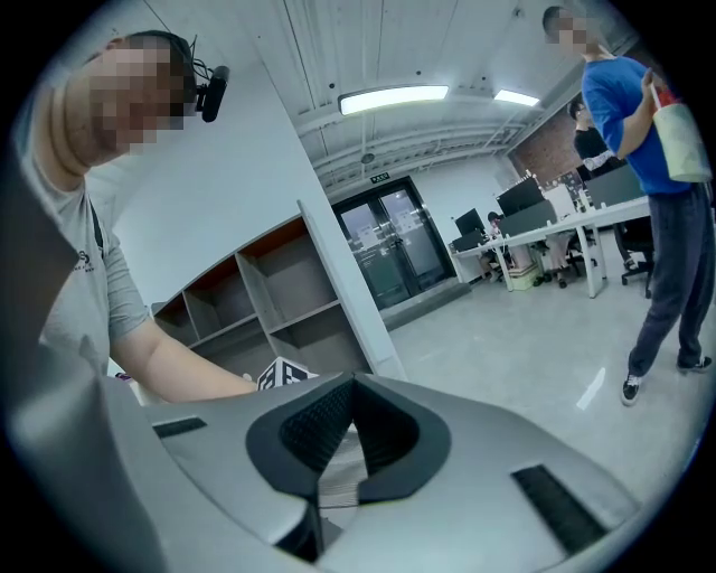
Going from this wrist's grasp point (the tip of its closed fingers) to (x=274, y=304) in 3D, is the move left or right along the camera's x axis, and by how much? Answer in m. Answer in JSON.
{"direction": "left", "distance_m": 0.296}

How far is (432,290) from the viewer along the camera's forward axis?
327.2cm

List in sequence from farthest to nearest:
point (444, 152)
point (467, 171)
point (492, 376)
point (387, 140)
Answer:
point (467, 171) → point (444, 152) → point (387, 140) → point (492, 376)

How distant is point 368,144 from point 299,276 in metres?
2.459

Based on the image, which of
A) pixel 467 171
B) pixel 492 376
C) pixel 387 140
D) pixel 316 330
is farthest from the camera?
pixel 467 171

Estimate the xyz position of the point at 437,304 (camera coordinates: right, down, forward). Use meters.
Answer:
(1.517, 0.375, 3.015)

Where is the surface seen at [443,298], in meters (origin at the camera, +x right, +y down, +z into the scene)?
(1.638, 0.250, 3.025)

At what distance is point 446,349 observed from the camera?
1675mm

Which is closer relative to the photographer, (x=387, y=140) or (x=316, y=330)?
(x=316, y=330)

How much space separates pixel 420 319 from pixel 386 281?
0.985m

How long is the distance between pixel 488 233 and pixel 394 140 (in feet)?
7.015

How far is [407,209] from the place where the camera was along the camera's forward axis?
327.1 centimetres

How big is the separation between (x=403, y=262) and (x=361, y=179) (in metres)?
1.801

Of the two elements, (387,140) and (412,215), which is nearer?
(387,140)

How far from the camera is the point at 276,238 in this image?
52.1 centimetres

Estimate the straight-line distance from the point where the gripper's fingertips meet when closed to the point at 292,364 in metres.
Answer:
0.185

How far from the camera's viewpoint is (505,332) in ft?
4.480

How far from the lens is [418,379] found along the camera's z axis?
1.433 meters

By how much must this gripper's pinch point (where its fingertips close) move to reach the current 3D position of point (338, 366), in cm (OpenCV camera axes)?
(-6.7, 25.5, 49.4)

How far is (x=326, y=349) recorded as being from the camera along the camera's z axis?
60.0cm

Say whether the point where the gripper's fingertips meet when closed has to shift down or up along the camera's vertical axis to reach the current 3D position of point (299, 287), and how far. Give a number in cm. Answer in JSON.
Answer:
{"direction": "up", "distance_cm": 4.6}

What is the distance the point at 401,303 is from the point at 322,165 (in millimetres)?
2777

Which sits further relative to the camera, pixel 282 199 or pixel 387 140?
pixel 387 140

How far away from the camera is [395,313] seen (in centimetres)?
316.9

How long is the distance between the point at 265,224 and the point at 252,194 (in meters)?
0.169

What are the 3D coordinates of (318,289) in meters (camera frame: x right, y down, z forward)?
(-0.141, 0.015, 0.591)

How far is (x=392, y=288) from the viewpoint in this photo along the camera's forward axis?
333.5 cm
